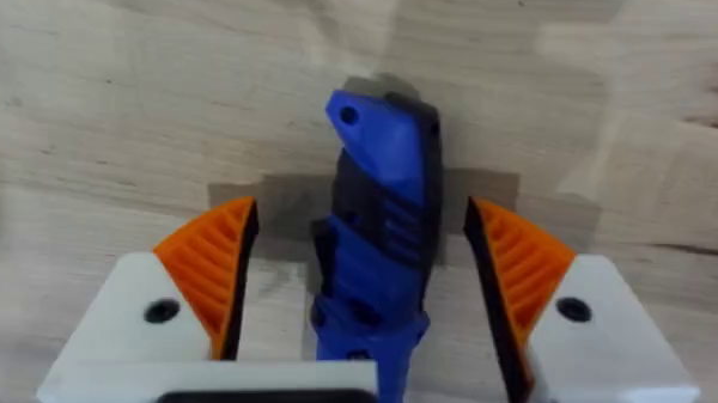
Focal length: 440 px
Q1. Let me know whether point x=535, y=57 is farther from the camera than 30 centimeters.
A1. no

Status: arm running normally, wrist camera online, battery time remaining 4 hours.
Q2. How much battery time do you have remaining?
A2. I have 4 hours of battery time remaining.

Q3. Does the spot at x=377, y=243 sit beyond the 10 centimeters mark from the camera?
A3. yes

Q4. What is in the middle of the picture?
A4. It is a long blue and black object that looks like the handle of a tool.

Q5. Looking at this photo, what's the depth of point x=370, y=307 (cm)?
A5. 19.4 centimeters

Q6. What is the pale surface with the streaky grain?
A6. It looks like a wooden tabletop or board.

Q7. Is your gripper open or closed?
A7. My gripper is open.

